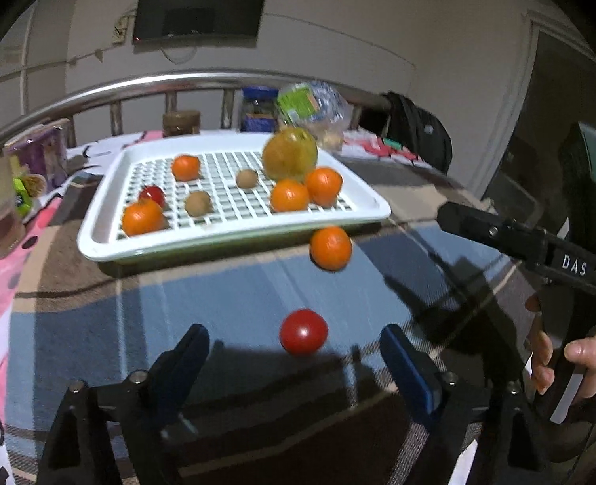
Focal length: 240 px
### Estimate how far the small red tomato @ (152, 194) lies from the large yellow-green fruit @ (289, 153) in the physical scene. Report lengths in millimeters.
158 millimetres

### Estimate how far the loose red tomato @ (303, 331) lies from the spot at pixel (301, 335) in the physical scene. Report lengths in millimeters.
3 millimetres

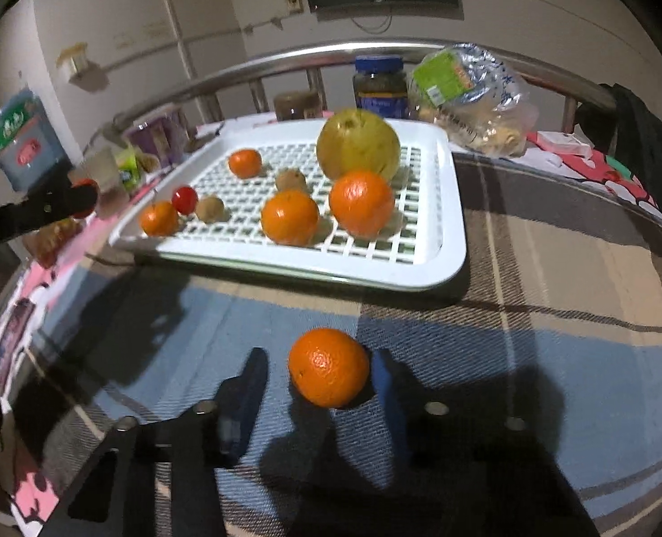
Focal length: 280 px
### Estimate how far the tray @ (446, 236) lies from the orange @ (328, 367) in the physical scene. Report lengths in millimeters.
100 millimetres

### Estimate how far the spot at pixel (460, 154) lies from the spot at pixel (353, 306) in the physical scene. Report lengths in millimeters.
258 millimetres

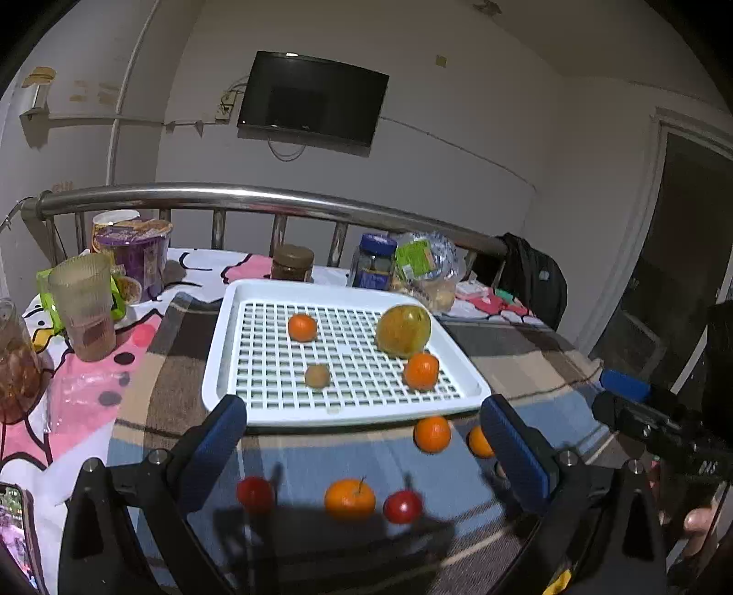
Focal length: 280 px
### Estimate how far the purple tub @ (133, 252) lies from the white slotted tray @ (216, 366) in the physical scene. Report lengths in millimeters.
227 millimetres

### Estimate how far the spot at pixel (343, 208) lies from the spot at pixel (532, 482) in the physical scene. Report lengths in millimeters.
626 millimetres

